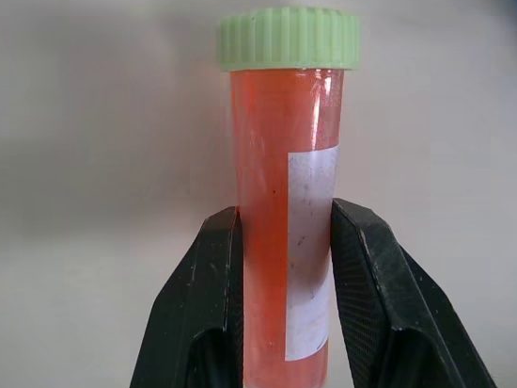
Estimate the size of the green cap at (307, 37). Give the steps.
Actual size ~ 3.0 cm
Opposite edges: (219, 40), (358, 36)
Size in pixels = sqrt((358 - 219)**2 + (40 - 36)**2) = 139 px
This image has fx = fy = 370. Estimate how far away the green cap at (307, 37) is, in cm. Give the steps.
Depth = focal length * actual size / size in pixels = 370 * 3.0 / 139 = 8.0 cm
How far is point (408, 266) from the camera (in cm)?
6.9
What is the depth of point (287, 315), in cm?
9.5
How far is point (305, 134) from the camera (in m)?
0.082
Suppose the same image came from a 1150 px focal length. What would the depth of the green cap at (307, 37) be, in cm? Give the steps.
Depth = focal length * actual size / size in pixels = 1150 * 3.0 / 139 = 24.8 cm
